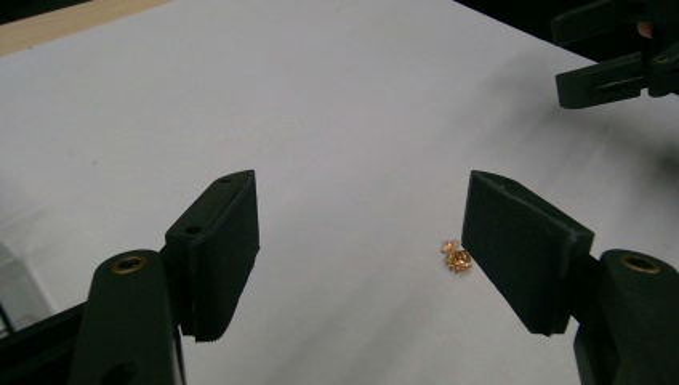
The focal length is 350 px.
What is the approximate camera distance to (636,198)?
24.9 centimetres

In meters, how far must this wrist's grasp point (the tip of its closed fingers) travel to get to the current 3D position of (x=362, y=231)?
0.102

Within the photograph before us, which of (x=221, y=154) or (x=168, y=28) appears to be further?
(x=168, y=28)

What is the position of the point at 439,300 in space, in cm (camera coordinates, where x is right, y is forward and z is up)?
(5.5, 19.0, -5.9)

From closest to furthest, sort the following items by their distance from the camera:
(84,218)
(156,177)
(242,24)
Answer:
(84,218)
(156,177)
(242,24)

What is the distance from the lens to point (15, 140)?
0.230 m

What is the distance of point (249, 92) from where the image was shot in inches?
10.91

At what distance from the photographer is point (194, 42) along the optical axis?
312 mm

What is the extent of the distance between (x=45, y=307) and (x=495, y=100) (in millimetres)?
339

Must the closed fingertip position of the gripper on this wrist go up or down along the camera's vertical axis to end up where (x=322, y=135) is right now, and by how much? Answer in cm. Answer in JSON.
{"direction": "up", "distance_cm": 4.4}

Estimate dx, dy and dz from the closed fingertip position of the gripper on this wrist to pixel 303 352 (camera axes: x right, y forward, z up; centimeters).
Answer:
(-2.7, 5.7, -7.5)

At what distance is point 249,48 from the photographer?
313 millimetres

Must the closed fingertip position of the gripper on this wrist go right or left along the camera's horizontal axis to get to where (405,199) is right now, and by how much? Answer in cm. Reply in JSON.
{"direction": "right", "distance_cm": 3.4}

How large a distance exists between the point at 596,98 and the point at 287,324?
0.729 feet

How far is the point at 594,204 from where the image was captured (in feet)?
0.793

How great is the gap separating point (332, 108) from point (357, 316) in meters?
0.162

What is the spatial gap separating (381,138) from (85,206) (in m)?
0.196

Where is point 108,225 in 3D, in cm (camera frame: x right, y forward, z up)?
(-13.3, 19.9, -1.9)

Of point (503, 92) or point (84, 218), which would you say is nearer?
point (84, 218)

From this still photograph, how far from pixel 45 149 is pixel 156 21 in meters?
0.168

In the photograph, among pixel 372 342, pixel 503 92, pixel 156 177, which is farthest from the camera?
pixel 503 92

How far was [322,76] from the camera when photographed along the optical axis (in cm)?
29.8

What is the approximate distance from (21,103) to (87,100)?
43mm

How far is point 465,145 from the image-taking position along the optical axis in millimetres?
265

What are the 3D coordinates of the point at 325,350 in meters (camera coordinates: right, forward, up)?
(-0.007, 0.170, -0.077)

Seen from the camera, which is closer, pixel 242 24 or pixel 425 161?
pixel 425 161

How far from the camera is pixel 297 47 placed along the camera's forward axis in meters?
0.321
